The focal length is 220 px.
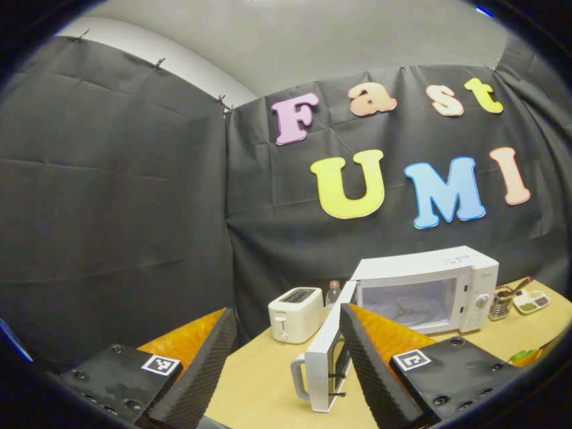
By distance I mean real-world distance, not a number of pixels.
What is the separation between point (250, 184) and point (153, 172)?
526 millimetres

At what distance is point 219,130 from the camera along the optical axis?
122.7cm

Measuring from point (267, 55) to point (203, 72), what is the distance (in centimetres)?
84.2

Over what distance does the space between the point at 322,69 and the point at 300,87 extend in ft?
5.24

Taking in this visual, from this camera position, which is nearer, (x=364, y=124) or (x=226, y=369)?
(x=226, y=369)

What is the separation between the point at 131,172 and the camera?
2.314ft

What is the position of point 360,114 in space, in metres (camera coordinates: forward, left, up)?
(0.980, -0.394, 0.602)

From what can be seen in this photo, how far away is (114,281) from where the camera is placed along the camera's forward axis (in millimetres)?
561

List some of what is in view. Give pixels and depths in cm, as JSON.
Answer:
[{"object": "white toaster", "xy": [294, 314], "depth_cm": 61.5}, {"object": "door", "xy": [325, 363], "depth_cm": 22.4}, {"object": "small bottle", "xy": [333, 292], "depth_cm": 68.0}]

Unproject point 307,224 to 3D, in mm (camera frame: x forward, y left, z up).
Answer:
(1001, -101, -54)

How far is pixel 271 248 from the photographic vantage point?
106.0 centimetres

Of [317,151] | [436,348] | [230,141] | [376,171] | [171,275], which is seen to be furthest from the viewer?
[230,141]

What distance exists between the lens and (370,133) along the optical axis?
94.2 cm

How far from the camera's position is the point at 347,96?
3.368 feet

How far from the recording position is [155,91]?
0.82m

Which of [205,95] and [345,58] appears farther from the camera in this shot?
[345,58]

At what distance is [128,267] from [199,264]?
352 mm

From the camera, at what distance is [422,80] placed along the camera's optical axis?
0.83 metres
